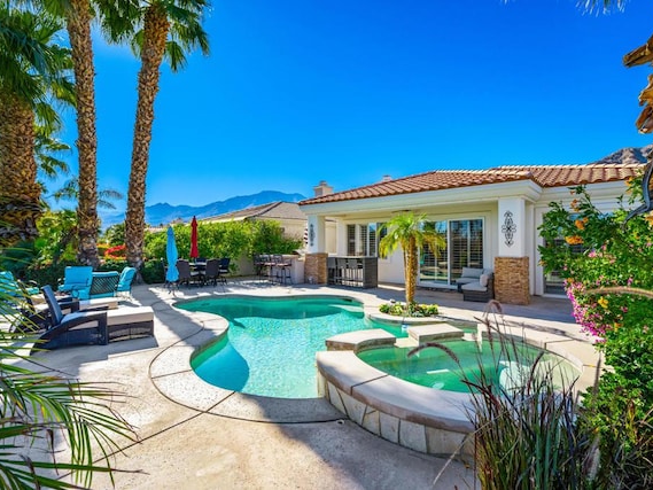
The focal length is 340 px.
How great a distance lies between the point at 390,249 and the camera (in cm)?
1095

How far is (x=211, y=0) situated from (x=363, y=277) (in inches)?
584

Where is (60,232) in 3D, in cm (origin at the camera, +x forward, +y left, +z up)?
(1720, 1333, 63)

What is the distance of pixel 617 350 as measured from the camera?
2.76m

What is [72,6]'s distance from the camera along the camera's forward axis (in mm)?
12599

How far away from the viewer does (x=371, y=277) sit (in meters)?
16.2

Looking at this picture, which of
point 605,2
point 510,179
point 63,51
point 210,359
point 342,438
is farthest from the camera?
point 63,51

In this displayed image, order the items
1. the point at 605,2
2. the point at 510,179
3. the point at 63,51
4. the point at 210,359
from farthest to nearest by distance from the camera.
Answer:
the point at 63,51
the point at 510,179
the point at 210,359
the point at 605,2

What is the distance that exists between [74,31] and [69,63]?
1.63 metres

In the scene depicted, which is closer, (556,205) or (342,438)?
(556,205)

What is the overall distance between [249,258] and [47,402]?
66.4 feet

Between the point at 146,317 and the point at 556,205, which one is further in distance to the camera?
the point at 146,317

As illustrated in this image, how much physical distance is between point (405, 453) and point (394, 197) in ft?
38.6

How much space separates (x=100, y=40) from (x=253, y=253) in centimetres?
1292

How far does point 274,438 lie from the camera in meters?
3.84

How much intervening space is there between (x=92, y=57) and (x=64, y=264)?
355 inches

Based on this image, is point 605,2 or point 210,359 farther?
point 210,359

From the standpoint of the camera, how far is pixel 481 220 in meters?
15.0

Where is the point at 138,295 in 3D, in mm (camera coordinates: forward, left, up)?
(13878, 7644, -2062)

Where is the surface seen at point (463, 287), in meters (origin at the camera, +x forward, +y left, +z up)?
(12.62, -5.22, -1.62)

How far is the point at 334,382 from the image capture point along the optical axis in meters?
4.69

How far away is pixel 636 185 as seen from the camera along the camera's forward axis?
3.10 m

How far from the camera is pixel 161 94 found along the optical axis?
16.9 m
